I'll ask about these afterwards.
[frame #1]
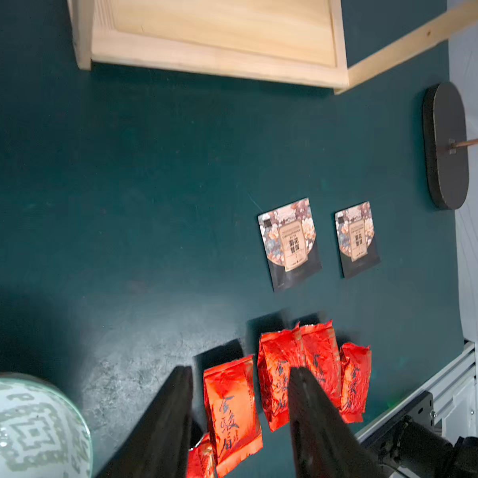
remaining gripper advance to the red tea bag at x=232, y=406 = 3.7 inches
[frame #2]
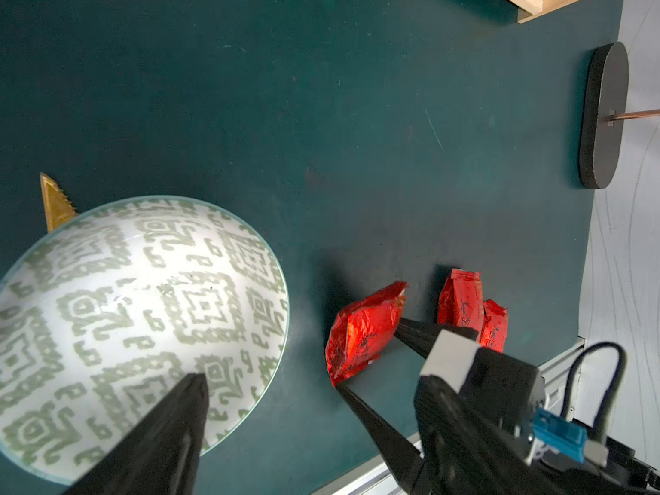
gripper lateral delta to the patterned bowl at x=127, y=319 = 3.9 inches left
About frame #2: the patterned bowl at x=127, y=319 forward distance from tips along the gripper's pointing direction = 2.1 inches
